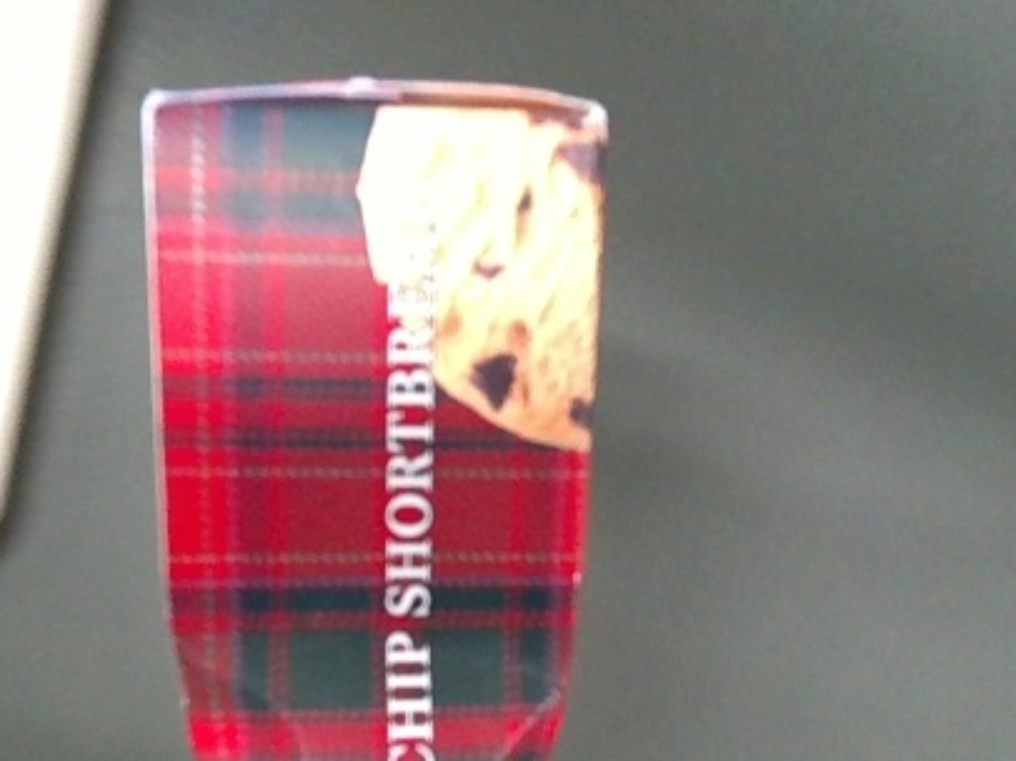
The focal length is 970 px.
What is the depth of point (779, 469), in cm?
29.6
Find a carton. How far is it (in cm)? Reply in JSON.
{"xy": [379, 519], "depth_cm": 8.5}
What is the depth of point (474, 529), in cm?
8.5
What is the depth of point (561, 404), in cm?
8.4
